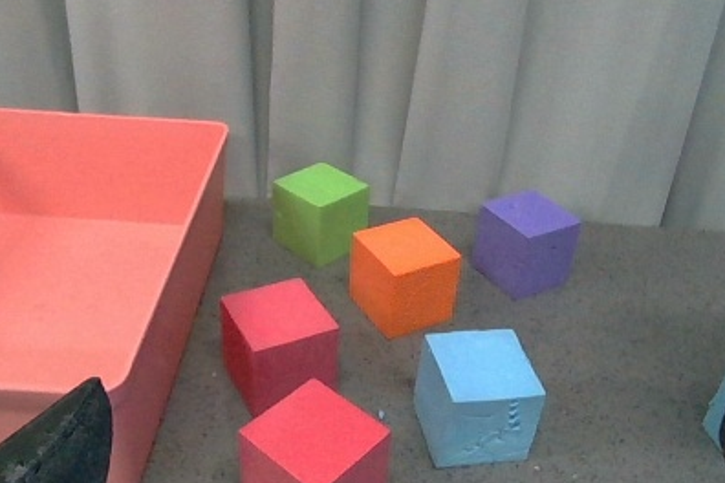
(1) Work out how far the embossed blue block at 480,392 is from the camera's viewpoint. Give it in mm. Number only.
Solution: 425
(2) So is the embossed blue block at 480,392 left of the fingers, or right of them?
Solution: right
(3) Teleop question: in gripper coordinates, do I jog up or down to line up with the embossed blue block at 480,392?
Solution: down
